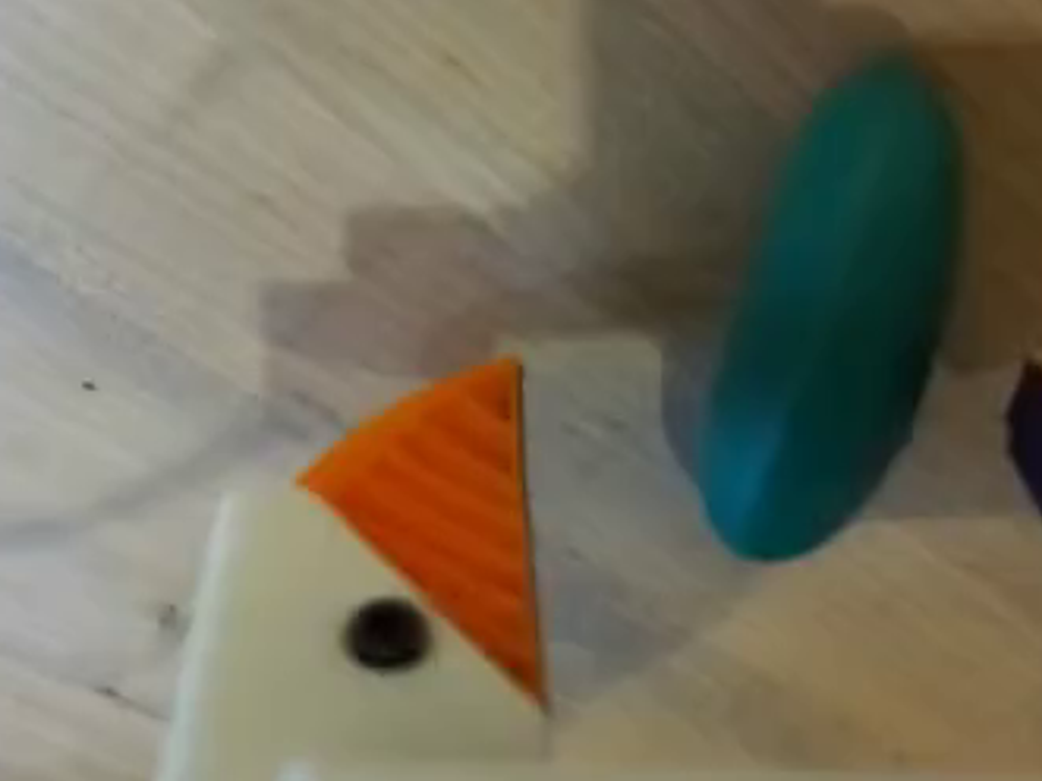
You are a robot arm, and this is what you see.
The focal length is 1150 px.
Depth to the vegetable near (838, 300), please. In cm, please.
16.9 centimetres
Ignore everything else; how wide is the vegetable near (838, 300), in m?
0.031 metres
